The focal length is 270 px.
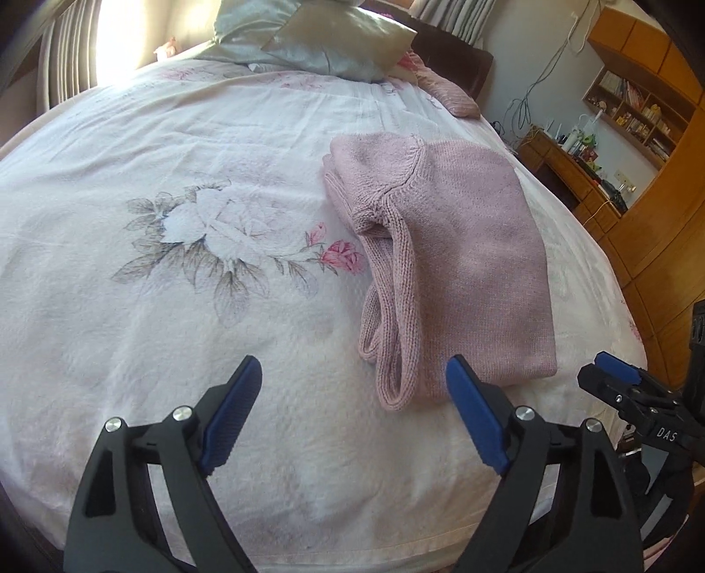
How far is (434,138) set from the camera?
486mm

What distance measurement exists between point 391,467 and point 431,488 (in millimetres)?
39

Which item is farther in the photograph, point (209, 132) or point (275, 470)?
point (209, 132)

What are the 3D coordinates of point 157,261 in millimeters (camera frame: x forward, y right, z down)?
(161, -145, -21)

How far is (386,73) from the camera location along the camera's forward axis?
72.2 cm

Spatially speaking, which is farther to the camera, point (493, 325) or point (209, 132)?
point (209, 132)

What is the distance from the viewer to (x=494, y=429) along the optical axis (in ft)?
0.214

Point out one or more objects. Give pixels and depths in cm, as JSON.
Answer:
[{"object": "pink knitted sweater", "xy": [458, 265], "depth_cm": 19.5}, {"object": "floral bedspread", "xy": [176, 287], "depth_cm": 15.8}]

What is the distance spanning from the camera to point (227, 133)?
11.02 inches

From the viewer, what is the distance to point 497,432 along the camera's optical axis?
0.209 ft

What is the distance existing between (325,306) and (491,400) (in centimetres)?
13.5

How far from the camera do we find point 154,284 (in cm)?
15.1

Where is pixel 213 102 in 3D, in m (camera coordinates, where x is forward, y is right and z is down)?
(0.335, -0.240, -0.320)

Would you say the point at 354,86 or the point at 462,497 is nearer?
the point at 462,497

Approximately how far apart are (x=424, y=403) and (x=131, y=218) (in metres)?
0.279

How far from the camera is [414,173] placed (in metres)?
0.216

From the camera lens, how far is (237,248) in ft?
0.637

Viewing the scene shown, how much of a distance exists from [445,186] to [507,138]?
8.039 feet
